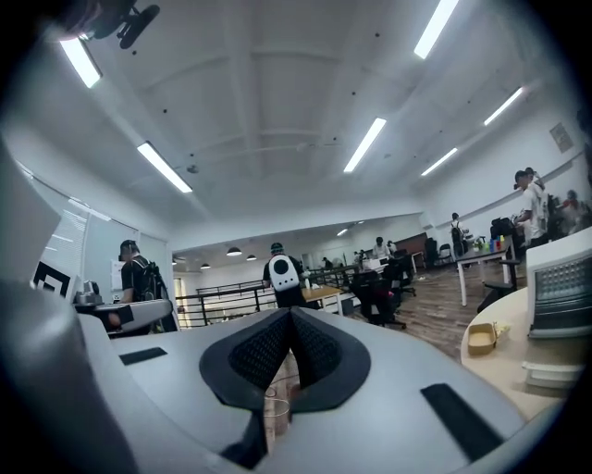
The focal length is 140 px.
farther object (the point at (313, 245) | the point at (236, 164)) = The point at (313, 245)
larger camera distance the point at (168, 274) or the point at (180, 230) = The point at (180, 230)
depth at the point at (399, 255) = 2.42 m
depth at the point at (170, 230) = 2.92 m
depth of the point at (342, 217) = 3.37 m
